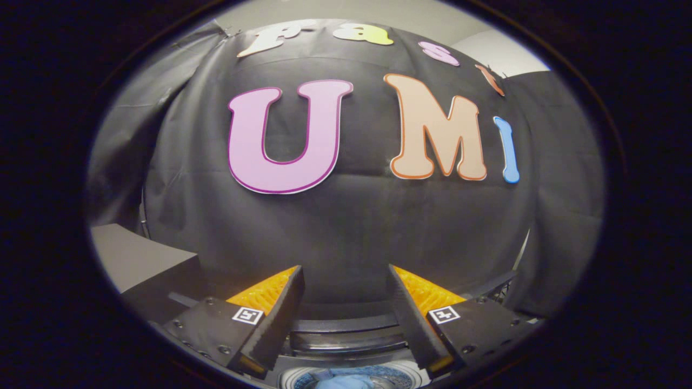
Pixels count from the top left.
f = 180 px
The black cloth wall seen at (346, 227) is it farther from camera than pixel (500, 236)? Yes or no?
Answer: No.
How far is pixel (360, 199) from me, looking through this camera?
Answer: ~30.0 cm.
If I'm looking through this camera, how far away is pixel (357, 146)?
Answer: ~29.0 cm.
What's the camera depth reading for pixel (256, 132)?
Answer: ~27.6 cm.
